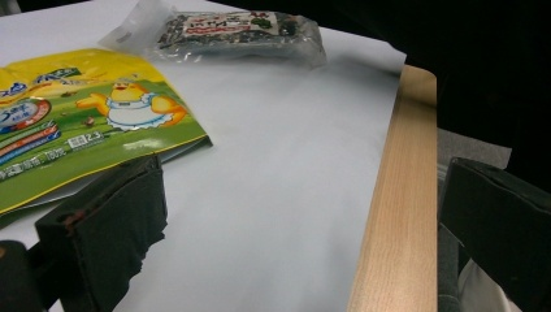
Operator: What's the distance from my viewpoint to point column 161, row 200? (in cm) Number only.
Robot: 8.5
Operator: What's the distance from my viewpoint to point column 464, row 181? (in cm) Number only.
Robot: 7.9
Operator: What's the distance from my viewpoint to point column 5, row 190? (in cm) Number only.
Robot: 14.7
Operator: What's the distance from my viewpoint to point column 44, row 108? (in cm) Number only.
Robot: 19.2
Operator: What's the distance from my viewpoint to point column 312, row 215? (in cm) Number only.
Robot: 17.8
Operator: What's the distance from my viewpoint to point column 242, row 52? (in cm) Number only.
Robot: 32.5
